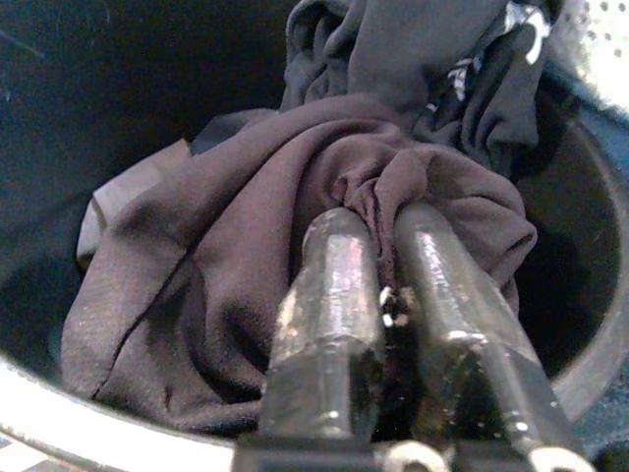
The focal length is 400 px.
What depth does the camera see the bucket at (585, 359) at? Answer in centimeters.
It's about 11.6 cm away.
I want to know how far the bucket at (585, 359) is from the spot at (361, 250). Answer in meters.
I get 0.092 m.
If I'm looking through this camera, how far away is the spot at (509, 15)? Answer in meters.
Approximately 0.160 m.
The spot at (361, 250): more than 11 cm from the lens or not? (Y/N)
N
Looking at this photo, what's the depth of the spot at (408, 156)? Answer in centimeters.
I'd estimate 9.5 cm.
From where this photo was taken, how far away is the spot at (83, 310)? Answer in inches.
4.1 in, roughly.
